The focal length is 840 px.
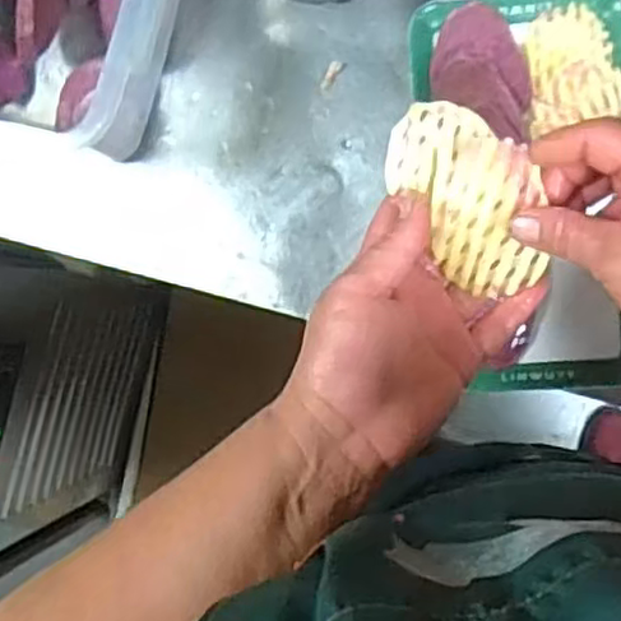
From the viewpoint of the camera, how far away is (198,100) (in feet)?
1.926

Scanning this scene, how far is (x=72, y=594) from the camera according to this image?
0.345m

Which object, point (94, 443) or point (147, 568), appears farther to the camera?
point (94, 443)

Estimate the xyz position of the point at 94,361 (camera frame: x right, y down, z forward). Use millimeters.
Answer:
(-255, 60, 1017)

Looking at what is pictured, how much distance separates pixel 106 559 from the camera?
0.354 metres

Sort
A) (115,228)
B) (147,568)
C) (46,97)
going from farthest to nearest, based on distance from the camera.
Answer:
1. (115,228)
2. (46,97)
3. (147,568)

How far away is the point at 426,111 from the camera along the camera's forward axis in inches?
15.43

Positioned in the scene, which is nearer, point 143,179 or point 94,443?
point 143,179

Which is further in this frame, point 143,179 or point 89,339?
point 89,339

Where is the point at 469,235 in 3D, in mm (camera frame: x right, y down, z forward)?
(78, -37, 404)

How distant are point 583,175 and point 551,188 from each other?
0.015 metres

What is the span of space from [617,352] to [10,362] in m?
0.572

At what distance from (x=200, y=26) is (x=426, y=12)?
6.32 inches

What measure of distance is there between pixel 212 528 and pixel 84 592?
0.183 feet

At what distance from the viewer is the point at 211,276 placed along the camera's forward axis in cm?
86.6

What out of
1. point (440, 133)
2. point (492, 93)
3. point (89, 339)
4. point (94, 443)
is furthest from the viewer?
point (94, 443)

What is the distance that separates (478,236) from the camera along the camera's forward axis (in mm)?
404

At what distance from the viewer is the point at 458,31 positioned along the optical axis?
0.534 metres

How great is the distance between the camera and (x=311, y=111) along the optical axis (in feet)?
1.879

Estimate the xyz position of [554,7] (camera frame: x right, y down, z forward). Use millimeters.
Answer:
(156, -194, 529)

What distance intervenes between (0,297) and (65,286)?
11.8 cm

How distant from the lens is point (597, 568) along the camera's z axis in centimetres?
21.9

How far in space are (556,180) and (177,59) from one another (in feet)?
1.022
